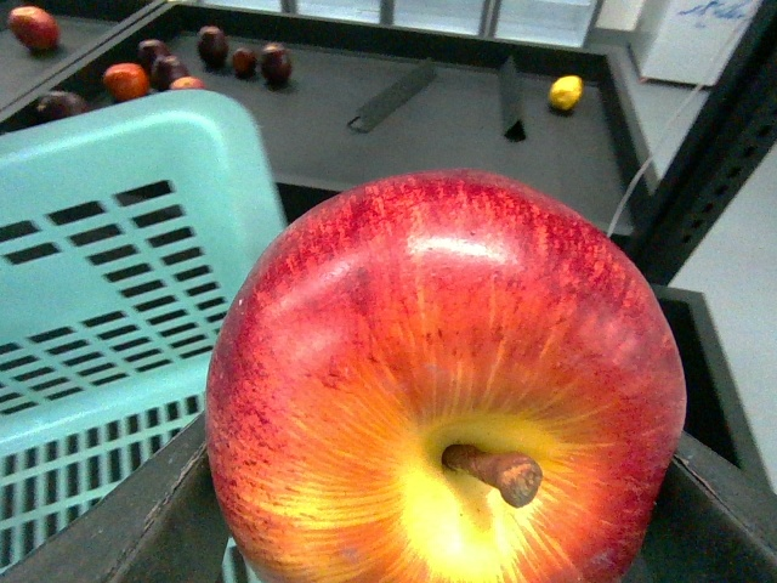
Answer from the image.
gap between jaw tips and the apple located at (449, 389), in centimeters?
About 3.8 cm.
